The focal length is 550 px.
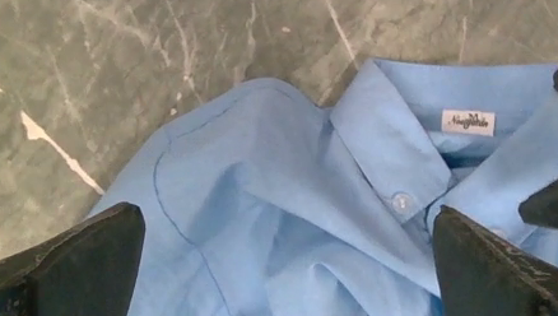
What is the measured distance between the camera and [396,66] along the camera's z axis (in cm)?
36.0

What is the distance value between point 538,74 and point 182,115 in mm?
239

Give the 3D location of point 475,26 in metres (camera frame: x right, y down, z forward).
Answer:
(0.137, -0.091, 0.372)

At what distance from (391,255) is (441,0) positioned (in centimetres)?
19.7

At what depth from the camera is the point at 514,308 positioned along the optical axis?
8.8 cm

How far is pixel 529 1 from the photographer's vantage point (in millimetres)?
373

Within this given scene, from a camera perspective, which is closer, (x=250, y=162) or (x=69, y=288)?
(x=69, y=288)

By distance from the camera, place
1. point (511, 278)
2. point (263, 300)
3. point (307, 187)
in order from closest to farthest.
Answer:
point (511, 278) < point (307, 187) < point (263, 300)

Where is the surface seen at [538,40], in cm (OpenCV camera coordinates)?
(18.1, -8.2, 37.1)

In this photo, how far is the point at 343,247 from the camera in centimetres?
27.2

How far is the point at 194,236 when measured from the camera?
332 millimetres

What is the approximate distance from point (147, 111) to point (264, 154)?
0.116 meters

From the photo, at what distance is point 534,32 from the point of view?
372 millimetres

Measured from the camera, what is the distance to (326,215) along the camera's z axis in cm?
27.1

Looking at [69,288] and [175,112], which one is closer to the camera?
[69,288]

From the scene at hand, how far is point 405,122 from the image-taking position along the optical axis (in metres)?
0.321

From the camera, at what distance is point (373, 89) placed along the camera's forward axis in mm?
333

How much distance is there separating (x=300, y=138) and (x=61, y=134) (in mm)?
163

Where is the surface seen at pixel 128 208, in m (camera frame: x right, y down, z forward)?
(-0.038, 0.013, 0.141)

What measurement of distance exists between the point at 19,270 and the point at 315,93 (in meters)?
0.287

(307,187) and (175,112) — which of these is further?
(175,112)

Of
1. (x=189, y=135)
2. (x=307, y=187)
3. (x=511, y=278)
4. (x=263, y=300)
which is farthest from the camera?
(x=263, y=300)

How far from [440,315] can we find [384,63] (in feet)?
0.529
